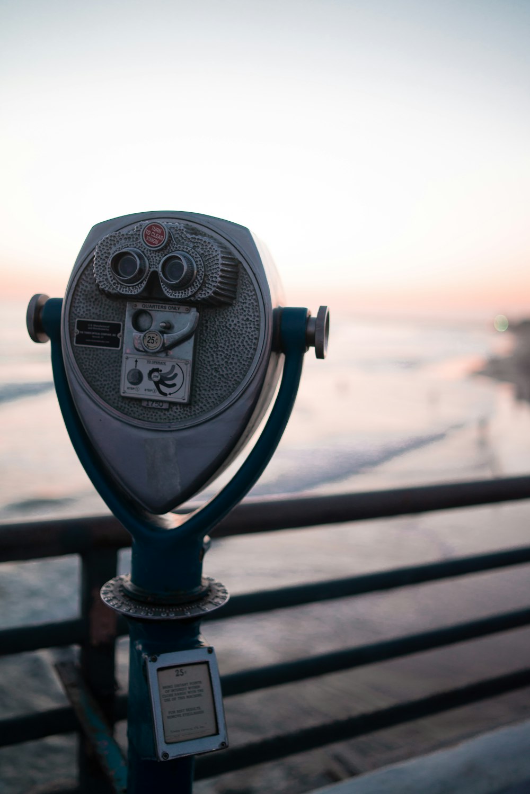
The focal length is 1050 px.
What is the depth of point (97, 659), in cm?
178.2
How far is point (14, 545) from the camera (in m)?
1.664
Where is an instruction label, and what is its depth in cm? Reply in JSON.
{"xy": [187, 702], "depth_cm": 140.4}
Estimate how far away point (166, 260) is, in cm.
139.0
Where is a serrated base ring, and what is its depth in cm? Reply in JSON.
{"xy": [162, 611], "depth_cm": 142.9}
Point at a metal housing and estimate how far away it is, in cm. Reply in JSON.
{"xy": [216, 376], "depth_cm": 140.5}
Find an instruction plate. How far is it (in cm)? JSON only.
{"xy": [186, 703], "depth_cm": 140.3}
